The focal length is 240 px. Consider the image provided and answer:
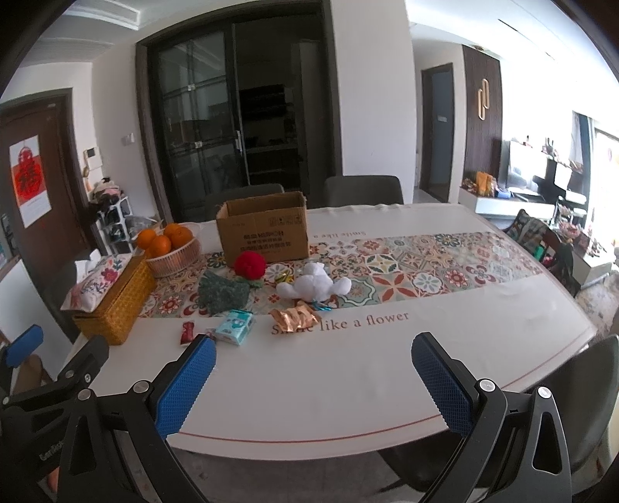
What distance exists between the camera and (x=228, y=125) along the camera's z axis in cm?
150.0

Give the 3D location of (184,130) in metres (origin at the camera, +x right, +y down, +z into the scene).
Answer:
(-1.025, -1.076, 1.470)

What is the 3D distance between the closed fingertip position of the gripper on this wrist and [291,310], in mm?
322

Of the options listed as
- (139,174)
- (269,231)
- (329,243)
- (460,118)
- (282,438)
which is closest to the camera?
(282,438)

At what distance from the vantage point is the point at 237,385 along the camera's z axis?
1.135 feet

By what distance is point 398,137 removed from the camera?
1524 millimetres

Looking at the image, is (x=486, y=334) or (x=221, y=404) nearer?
(x=221, y=404)

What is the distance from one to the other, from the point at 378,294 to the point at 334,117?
4.781 feet

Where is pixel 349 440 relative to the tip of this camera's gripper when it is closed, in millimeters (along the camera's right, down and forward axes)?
(49, 205, 133)

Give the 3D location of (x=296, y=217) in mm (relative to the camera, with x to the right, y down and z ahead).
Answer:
(-42, -120, 579)

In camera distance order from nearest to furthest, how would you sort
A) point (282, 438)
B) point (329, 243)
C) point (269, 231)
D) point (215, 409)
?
1. point (282, 438)
2. point (215, 409)
3. point (269, 231)
4. point (329, 243)

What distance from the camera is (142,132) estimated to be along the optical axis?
4.302 ft

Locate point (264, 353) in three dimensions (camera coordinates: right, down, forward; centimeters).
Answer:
(-8.7, 15.6, 40.3)

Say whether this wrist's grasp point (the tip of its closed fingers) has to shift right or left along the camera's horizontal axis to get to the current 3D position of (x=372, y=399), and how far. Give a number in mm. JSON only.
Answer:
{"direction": "right", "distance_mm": 89}

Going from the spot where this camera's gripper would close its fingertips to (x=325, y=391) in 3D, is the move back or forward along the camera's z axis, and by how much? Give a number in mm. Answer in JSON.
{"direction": "forward", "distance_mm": 205}

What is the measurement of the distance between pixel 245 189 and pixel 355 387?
2.896ft

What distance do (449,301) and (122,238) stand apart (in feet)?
7.459

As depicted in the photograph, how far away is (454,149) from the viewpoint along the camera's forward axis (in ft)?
8.028

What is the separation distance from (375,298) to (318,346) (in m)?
0.172

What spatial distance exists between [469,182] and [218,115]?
2.772 m

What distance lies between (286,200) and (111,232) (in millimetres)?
1901

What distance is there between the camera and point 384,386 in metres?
0.331

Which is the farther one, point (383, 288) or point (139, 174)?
point (139, 174)

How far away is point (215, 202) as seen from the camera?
959 millimetres

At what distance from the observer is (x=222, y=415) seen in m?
0.298

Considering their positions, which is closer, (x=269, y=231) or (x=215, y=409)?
(x=215, y=409)

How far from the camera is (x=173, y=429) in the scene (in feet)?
0.202
